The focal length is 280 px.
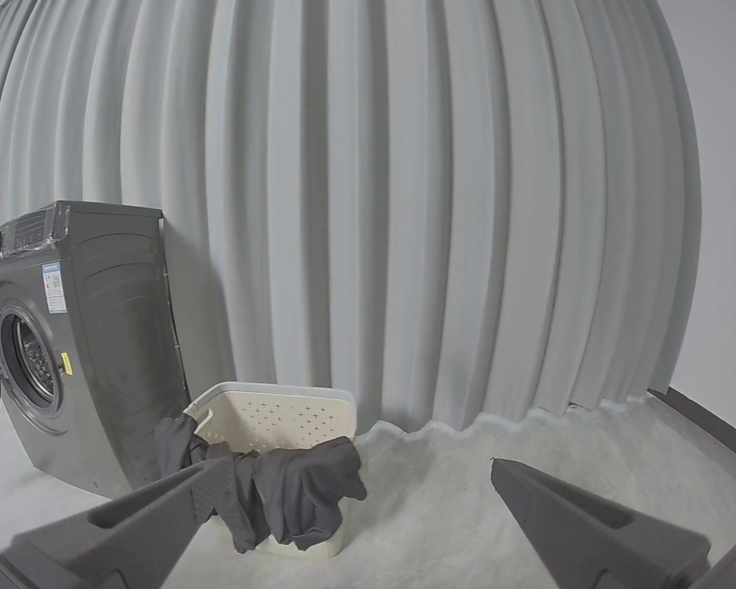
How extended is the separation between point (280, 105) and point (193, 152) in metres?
0.32

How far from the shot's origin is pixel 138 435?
0.58 meters

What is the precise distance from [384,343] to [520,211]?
0.64 meters

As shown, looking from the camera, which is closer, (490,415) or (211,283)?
(211,283)

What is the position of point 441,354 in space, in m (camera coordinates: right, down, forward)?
(0.265, 0.211, 0.975)

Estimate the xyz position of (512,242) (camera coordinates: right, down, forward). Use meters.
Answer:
(0.484, -0.180, 0.888)

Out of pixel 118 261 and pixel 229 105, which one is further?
pixel 229 105

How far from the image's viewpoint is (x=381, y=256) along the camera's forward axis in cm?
88.8

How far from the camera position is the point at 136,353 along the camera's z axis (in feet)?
2.05

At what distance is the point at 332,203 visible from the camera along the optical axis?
2.777 ft

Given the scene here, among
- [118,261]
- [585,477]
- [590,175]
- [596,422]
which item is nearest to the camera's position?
[118,261]

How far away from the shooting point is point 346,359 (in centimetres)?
91.7

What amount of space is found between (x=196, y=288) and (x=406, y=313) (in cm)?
71.2

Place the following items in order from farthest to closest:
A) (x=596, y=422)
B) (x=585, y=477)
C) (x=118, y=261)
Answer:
(x=596, y=422) > (x=585, y=477) > (x=118, y=261)

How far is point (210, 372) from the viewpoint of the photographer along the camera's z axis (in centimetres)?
93.1

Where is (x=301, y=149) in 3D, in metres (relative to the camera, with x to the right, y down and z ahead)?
(-0.186, -0.418, 0.749)

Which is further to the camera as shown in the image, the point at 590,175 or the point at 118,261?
the point at 590,175

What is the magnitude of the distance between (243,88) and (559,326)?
1.36m

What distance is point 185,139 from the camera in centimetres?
75.3

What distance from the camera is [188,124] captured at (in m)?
0.75

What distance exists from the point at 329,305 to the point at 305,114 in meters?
0.59

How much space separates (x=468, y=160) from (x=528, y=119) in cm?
26.3

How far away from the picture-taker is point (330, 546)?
0.48 metres
